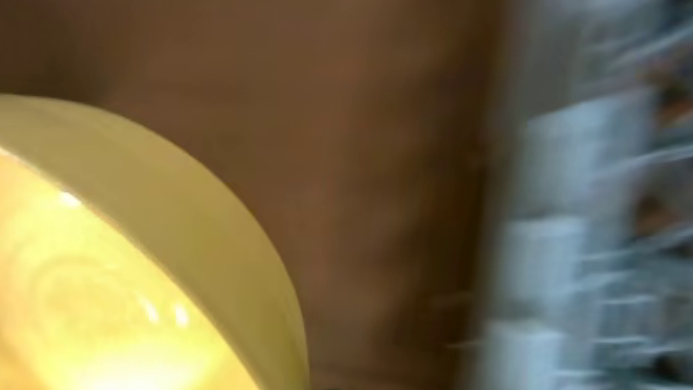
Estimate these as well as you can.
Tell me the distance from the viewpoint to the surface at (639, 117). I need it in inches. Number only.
10.5
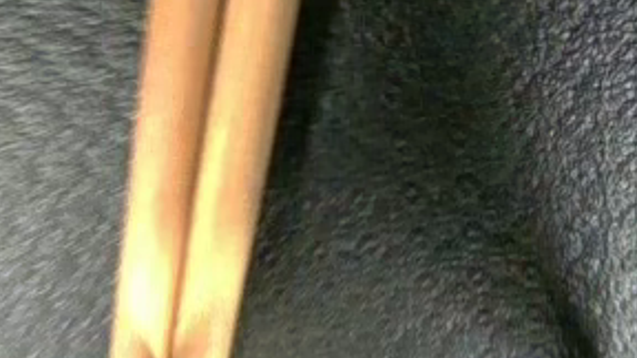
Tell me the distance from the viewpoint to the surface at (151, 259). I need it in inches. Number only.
3.9
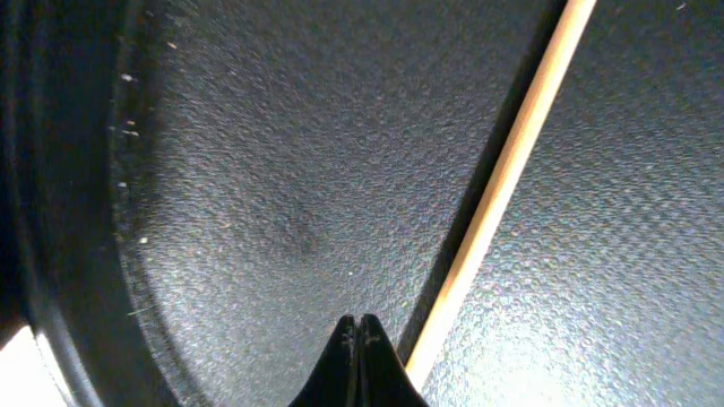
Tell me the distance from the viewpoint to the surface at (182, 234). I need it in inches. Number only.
4.3
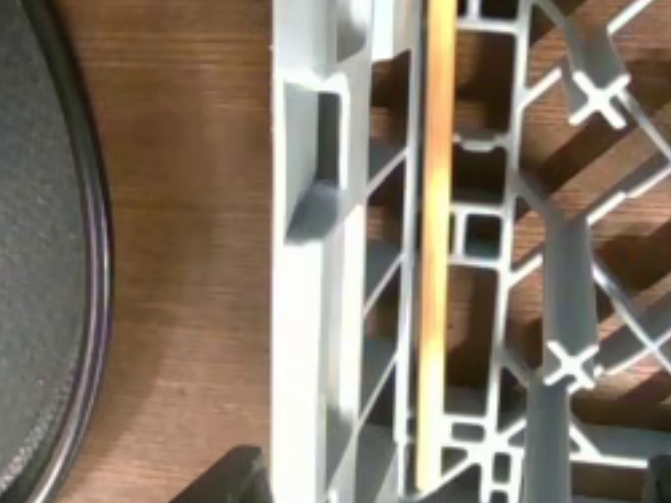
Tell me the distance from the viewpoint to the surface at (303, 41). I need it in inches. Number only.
6.1
